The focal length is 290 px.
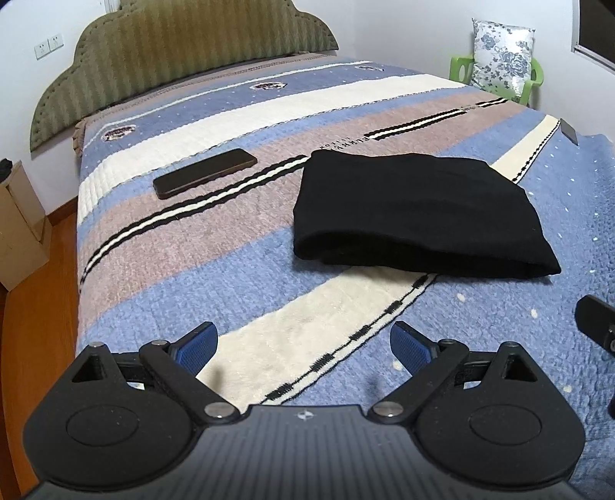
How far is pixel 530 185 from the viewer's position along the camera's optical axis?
0.371 meters

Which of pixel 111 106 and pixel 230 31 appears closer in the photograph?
pixel 111 106

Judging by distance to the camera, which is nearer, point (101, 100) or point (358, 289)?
point (358, 289)

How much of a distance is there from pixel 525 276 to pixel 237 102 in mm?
825

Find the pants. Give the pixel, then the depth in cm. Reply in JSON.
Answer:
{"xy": [415, 215], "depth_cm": 26.0}

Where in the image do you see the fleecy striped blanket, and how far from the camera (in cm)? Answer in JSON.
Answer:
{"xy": [230, 277], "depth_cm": 24.6}

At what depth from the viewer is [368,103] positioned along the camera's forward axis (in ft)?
2.238

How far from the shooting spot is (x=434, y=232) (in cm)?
23.6

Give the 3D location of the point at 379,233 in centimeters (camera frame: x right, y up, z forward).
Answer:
(6.1, 1.9, 23.1)

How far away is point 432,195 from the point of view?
0.286 metres

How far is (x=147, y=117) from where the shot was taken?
2.545ft

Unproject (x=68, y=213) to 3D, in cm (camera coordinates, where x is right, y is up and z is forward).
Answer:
(-140.8, 25.5, 125.6)

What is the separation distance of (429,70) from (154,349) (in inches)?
90.08

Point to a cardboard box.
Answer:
(19, 227)

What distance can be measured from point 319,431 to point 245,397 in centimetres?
13.5

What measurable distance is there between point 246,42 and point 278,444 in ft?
6.456

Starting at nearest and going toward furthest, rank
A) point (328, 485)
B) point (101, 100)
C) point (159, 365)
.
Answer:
1. point (328, 485)
2. point (159, 365)
3. point (101, 100)

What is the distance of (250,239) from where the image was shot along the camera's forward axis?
0.943 ft

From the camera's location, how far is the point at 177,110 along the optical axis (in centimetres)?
76.5

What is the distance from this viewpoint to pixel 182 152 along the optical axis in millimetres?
497
